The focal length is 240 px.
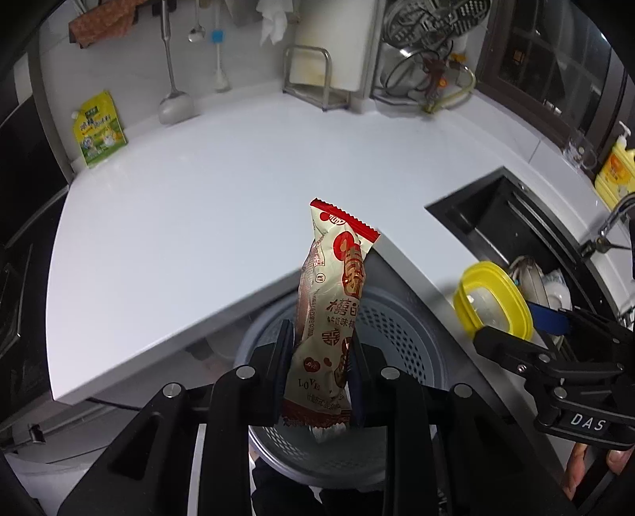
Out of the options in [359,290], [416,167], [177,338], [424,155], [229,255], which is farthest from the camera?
[424,155]

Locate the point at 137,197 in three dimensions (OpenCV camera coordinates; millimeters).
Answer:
(-298, -112, 310)

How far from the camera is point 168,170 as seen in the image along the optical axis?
1.152 ft

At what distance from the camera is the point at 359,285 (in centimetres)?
11.7

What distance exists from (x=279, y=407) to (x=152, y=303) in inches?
8.60

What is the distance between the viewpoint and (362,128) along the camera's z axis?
18.76 inches

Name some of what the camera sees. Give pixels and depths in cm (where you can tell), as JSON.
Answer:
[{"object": "grey perforated trash basket", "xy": [401, 330], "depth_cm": 33.3}, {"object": "yellow soap bottle", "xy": [615, 171]}, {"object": "white counter", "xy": [199, 222], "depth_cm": 28.4}, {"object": "green-yellow pouch", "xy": [97, 129]}]

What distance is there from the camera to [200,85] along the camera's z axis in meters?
0.465

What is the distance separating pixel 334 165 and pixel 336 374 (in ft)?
1.135

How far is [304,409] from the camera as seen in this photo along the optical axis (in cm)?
9.5

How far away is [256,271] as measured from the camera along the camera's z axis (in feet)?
0.822

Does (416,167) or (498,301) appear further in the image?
(416,167)

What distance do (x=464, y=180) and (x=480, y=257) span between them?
0.203m

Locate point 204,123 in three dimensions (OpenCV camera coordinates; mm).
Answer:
(-274, -345, 472)

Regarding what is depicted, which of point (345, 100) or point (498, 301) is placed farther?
point (345, 100)

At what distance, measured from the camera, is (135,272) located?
235 mm

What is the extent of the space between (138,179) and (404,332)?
1.724ft

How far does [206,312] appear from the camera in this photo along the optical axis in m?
0.219
